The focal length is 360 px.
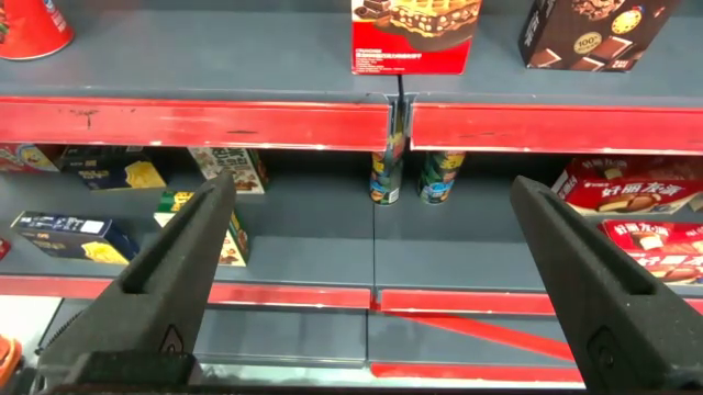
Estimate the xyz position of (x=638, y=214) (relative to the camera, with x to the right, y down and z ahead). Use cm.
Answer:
(59.0, 3.9, 72.4)

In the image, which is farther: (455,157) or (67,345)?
(455,157)

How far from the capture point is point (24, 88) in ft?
1.02

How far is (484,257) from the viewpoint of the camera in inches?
26.79

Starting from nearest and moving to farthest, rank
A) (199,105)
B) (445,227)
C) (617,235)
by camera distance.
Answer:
(199,105), (617,235), (445,227)

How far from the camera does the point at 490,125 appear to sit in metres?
0.33

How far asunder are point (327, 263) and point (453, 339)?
0.54 meters

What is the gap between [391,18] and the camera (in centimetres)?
29.2

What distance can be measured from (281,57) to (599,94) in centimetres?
29.5

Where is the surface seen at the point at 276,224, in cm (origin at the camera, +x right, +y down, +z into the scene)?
(-14.8, 5.8, 72.0)

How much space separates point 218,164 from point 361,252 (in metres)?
0.33

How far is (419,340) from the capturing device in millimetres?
990

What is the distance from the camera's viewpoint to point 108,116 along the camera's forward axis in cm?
32.2

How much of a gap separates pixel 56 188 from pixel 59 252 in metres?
0.19

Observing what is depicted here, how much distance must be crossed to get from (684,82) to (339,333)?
0.92 meters

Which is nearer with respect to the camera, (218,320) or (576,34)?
(576,34)

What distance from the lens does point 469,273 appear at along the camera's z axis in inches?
25.98

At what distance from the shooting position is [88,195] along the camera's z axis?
2.517ft

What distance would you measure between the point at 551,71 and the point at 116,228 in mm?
699

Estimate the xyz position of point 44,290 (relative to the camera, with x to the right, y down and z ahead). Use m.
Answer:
(-0.596, 0.186, 0.692)

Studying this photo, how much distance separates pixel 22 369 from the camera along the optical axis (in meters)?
0.99

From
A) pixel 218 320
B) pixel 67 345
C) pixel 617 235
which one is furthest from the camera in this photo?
pixel 218 320

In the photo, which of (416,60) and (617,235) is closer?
(416,60)
